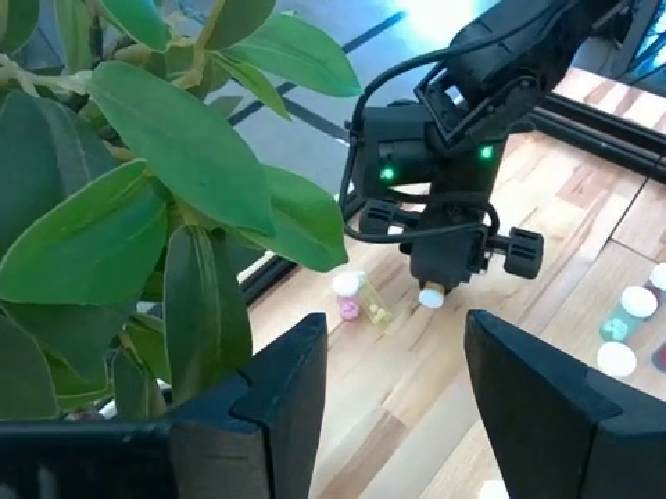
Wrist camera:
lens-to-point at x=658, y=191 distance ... 56.9 centimeters.
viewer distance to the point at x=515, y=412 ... 7.7 centimeters.
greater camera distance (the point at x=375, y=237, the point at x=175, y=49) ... The point at x=375, y=237.
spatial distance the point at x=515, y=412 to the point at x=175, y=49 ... 10.8 centimeters.
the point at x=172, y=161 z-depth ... 9.4 centimeters.
